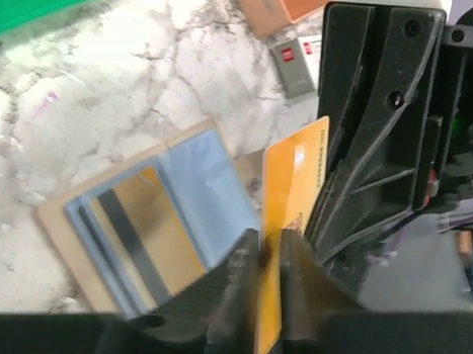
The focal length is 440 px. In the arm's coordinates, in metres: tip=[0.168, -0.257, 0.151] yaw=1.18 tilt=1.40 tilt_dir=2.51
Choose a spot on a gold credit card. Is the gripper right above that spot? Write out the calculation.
Gold credit card: pixel (294, 160)
Going straight down, the gripper lands at: (50, 282)
Gap right in the image ~ -0.002 m
Gap up in the image ~ 0.026 m
Image right, in the arm's axes = (cos(yaw), sin(yaw)) = (cos(1.18), sin(1.18)) = (0.381, 0.925)
Image up, in the arm's axes = (-sin(yaw), cos(yaw)) = (-0.925, 0.381)
Move = gap right * image right + gap up * image up = -0.002 * (0.381, 0.925) + 0.026 * (-0.925, 0.381) = (-0.025, 0.008) m
Goal = tip + move = (0.168, -0.257) + (-0.025, 0.008) = (0.143, -0.249) m
Length of the move = sqrt((-0.025)**2 + 0.008**2) = 0.026 m
Lined up (within 0.02 m)? 0.026 >= 0.02, so no
